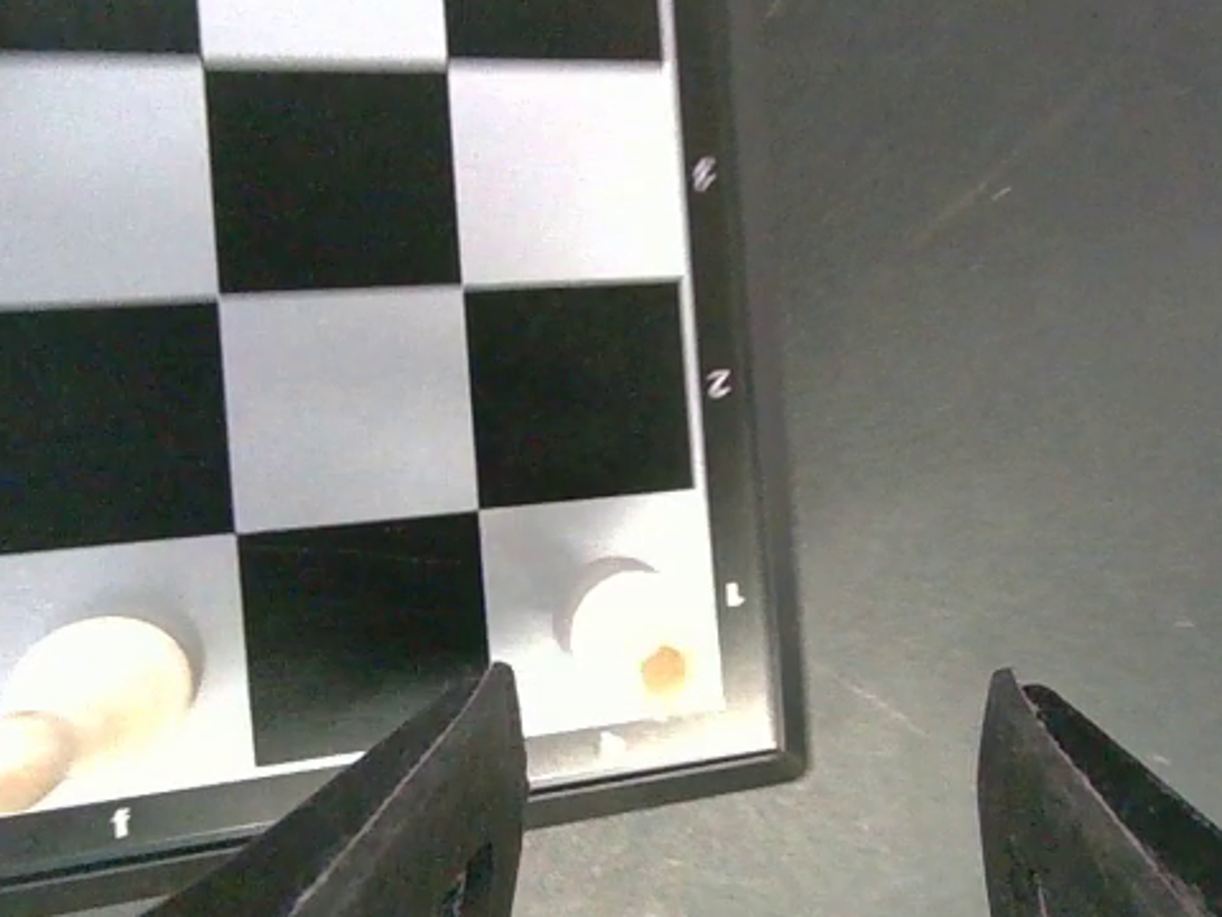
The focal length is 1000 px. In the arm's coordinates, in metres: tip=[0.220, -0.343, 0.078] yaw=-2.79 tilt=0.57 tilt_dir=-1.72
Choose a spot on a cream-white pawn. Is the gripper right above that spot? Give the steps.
Cream-white pawn: pixel (103, 683)
Spot straight below the gripper: (652, 633)
Gap right in the picture ≈ -0.068 m
Gap up in the picture ≈ 0.000 m
Picture right, in the arm's axes = (cos(yaw), sin(yaw)) = (cos(-2.79), sin(-2.79)) = (-0.939, -0.344)
Picture up, in the arm's axes = (-sin(yaw), cos(yaw)) = (0.344, -0.939)
Move = gap right · picture right + gap up · picture up = -0.068 · (-0.939, -0.344) + 0.000 · (0.344, -0.939) = (0.064, 0.023) m
New position = tip + move = (0.220, -0.343) + (0.064, 0.023) = (0.284, -0.320) m
Distance to move = √(0.064² + 0.023²) = 0.068 m
Lined up (within 0.02 m)? 0.068 ≥ 0.02, so no
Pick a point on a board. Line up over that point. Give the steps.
Board: pixel (352, 347)
Spot straight below the gripper: (652, 633)
Gap right in the picture ≈ -0.042 m
Gap up in the picture ≈ 0.041 m
Picture right, in the arm's axes = (cos(yaw), sin(yaw)) = (cos(-2.79), sin(-2.79)) = (-0.939, -0.344)
Picture up, in the arm's axes = (-sin(yaw), cos(yaw)) = (0.344, -0.939)
Move = gap right · picture right + gap up · picture up = -0.042 · (-0.939, -0.344) + 0.041 · (0.344, -0.939) = (0.054, -0.024) m
New position = tip + move = (0.220, -0.343) + (0.054, -0.024) = (0.274, -0.367) m
Distance to move = √(0.054² + (-0.024)²) = 0.059 m
Lined up before moving (within 0.02 m)? 0.059 ≥ 0.02, so no
